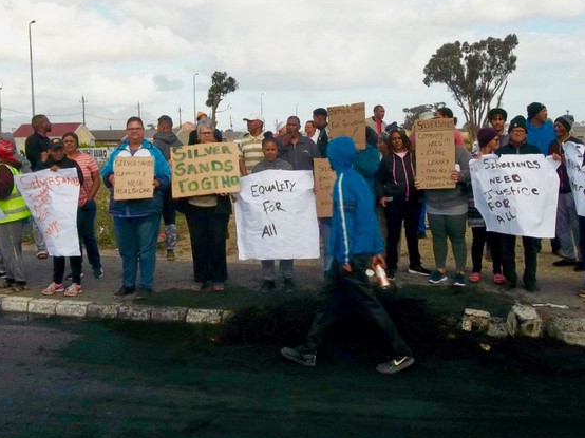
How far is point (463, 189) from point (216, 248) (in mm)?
3132

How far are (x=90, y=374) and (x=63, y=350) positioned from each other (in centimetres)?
84

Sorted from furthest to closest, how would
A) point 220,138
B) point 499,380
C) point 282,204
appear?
point 220,138, point 282,204, point 499,380

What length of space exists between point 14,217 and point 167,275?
2138mm

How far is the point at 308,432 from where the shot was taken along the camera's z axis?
172 inches

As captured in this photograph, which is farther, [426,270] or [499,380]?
[426,270]

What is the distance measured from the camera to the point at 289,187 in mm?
7795

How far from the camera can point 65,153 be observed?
27.3ft

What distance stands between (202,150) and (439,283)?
338 cm

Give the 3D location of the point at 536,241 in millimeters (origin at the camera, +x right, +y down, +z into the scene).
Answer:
(2949, 265, 7778)

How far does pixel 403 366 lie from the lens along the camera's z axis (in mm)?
5480

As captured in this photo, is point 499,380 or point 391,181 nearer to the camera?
point 499,380

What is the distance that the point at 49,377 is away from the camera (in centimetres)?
551

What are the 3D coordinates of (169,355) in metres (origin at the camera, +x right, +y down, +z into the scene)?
(-1.15, 1.27, 6.08)

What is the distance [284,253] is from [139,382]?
2843mm

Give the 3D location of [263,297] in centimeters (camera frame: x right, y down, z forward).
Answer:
(-34, 92, 766)

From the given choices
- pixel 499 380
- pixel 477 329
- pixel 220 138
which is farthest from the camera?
pixel 220 138

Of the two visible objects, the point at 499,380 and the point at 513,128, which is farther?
the point at 513,128

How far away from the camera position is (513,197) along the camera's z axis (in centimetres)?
751

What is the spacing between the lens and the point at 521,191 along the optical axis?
24.6ft

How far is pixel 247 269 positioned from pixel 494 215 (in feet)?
11.8

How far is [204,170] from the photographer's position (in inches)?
305

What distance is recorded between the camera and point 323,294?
5752 millimetres
